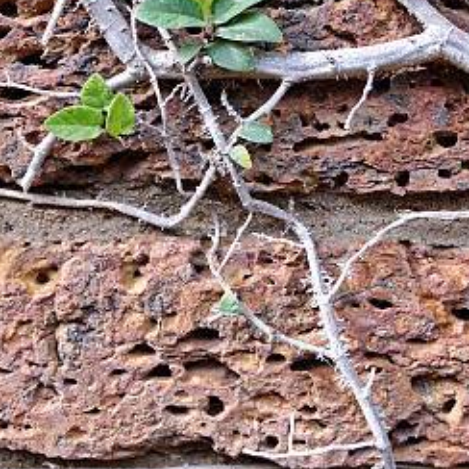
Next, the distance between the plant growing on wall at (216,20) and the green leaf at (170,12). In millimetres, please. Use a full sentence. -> As the crow flies, the plant growing on wall at (216,20) to the green leaf at (170,12) is 32 millimeters.
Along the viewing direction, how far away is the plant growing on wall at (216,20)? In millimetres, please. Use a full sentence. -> The plant growing on wall at (216,20) appears at a camera distance of 1093 millimeters.
